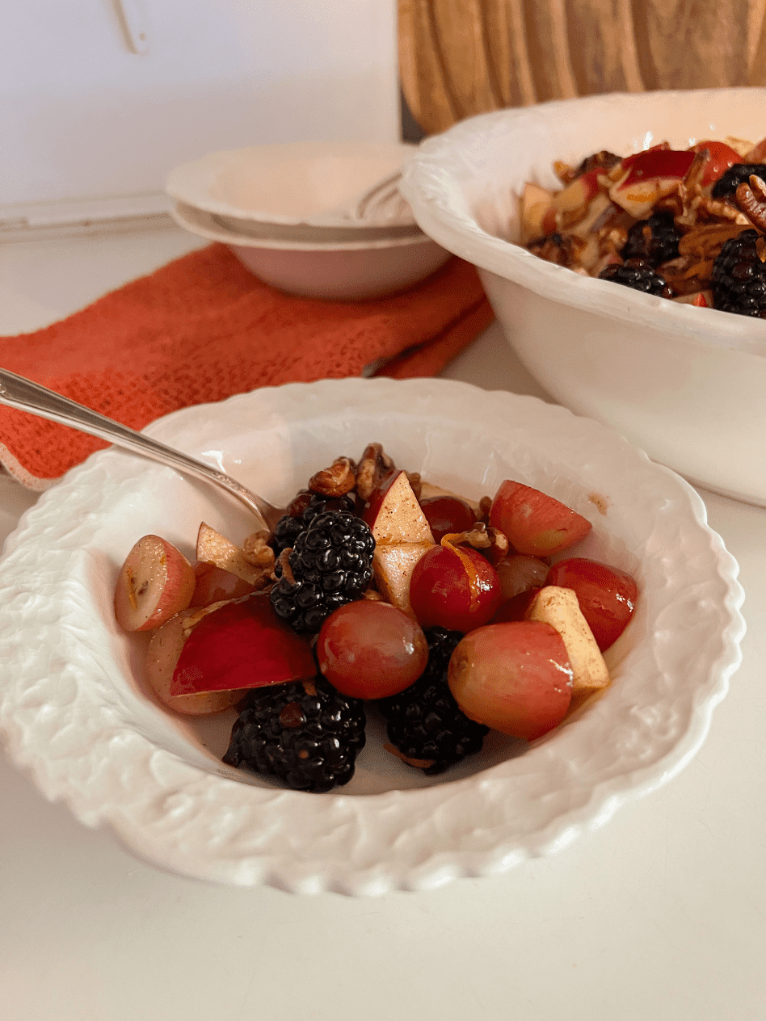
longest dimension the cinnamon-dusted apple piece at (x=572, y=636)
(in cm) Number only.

2.2

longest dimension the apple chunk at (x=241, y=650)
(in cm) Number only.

2.5

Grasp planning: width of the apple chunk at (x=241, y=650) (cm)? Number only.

1.7

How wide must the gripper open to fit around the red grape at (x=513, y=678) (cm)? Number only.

2.1

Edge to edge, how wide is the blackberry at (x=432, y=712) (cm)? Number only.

2.0

